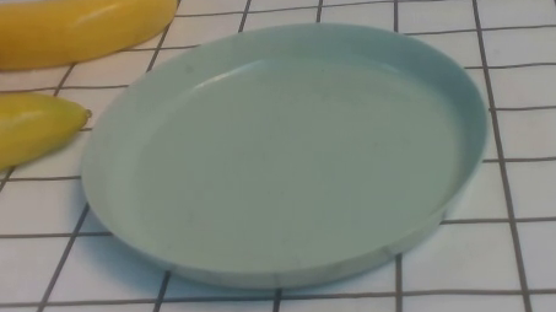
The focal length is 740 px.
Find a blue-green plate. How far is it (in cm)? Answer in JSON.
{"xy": [284, 149], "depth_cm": 37.4}
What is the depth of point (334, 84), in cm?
41.5
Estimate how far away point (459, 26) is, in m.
0.457
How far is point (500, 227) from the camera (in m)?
0.321
